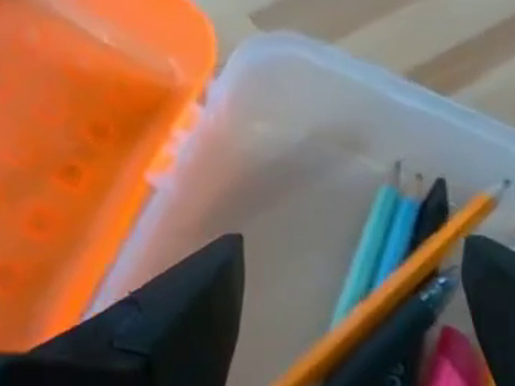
- In a horizontally flipped print of this photo, which half, right or left, should you tell a friend to check for the teal pencil at x=370, y=241?
= left
- Relative to the orange pencil at x=413, y=271, is the camera's pointing error a leftward one?
= yes
